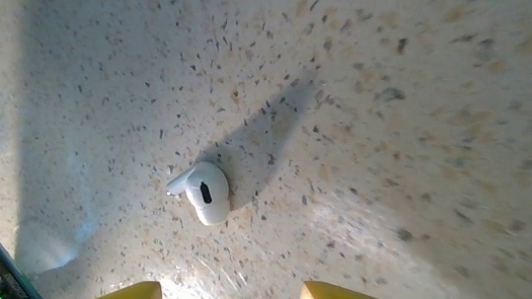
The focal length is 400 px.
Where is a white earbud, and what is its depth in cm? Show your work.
Position in the image: (205, 183)
Edge pixels: (193, 206), (221, 172)
Apparent size = √((221 - 193)² + (206 - 172)²) = 44 px
Physical size ≈ 1.5 cm
Distance from the camera = focal length · physical size / apparent size = 400 · 1.5 / 44 = 13.6 cm
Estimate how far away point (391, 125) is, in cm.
10.1
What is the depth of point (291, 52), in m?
0.12
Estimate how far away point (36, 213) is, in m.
0.30
